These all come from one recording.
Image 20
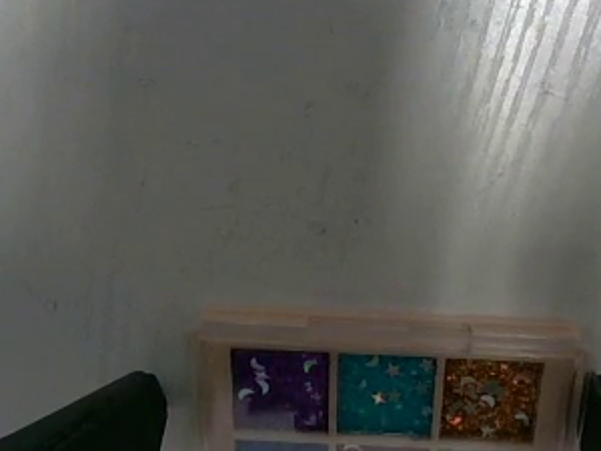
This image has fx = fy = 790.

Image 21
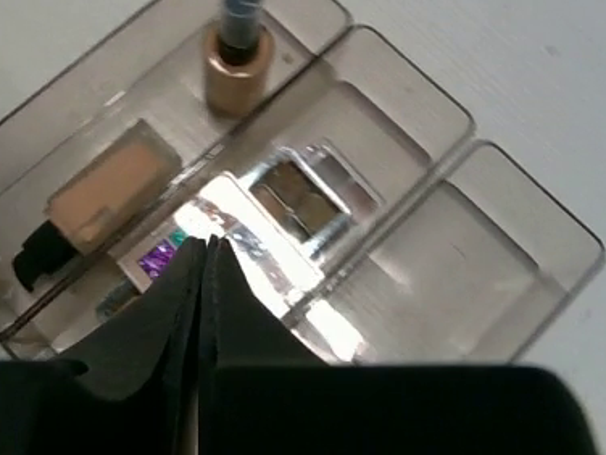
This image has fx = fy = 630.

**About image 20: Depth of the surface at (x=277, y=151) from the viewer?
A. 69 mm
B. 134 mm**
B

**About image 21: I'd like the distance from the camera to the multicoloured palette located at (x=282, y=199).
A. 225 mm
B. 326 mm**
B

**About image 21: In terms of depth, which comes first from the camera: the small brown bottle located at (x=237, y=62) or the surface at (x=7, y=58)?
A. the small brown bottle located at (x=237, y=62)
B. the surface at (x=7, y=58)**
A

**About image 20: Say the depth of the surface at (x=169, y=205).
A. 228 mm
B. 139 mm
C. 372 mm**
B

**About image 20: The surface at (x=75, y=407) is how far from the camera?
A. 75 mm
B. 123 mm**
B

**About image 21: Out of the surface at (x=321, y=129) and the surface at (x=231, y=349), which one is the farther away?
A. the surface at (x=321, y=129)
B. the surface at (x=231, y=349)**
A

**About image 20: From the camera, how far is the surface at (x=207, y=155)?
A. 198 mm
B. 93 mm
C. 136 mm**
C

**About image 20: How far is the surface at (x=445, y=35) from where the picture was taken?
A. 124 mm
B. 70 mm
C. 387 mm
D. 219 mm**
A

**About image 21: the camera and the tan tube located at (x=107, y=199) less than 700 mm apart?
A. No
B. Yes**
B

